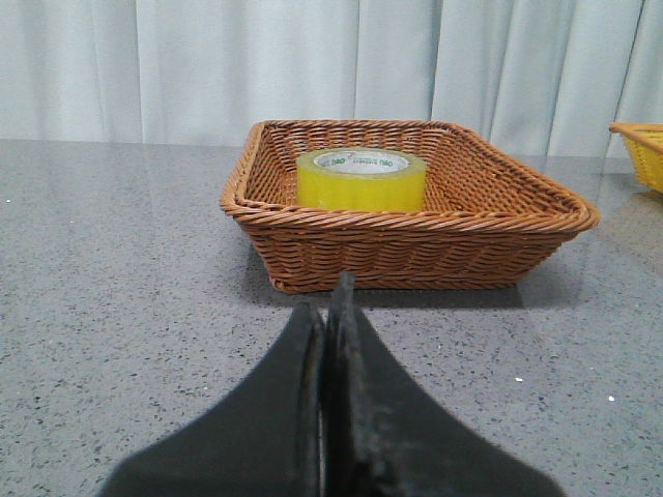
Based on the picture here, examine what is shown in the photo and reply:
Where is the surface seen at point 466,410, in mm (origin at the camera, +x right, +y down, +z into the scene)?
(64, 88, 244)

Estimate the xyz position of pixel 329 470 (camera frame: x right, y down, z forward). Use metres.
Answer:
(0.000, 0.041, 0.085)

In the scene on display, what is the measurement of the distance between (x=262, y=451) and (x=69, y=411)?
213 millimetres

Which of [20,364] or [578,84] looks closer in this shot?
[20,364]

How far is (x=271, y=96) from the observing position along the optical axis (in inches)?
29.64

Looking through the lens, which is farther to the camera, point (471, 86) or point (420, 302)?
point (471, 86)

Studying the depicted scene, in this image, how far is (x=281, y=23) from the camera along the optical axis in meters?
0.715

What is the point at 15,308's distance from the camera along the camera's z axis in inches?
12.44

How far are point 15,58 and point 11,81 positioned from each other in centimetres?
3.3

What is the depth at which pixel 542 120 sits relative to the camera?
0.793 m

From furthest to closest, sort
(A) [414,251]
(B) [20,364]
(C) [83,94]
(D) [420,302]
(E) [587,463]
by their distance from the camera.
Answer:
(C) [83,94], (D) [420,302], (A) [414,251], (B) [20,364], (E) [587,463]

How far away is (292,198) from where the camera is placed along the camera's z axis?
511 mm

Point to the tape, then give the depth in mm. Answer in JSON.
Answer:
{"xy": [361, 179], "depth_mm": 386}

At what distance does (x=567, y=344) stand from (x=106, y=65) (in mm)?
686

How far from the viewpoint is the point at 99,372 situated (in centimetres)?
26.1

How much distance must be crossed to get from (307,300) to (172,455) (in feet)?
0.899

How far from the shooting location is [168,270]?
0.370 meters

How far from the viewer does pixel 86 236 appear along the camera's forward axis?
42.5 centimetres

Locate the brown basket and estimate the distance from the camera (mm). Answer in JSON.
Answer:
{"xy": [413, 242], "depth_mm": 308}
